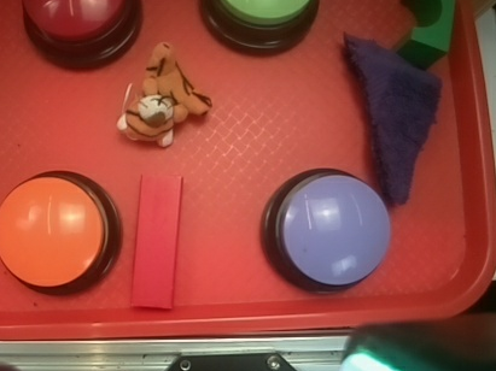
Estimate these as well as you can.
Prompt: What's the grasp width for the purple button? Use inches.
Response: 3.2

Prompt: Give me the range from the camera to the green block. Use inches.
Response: 11.0

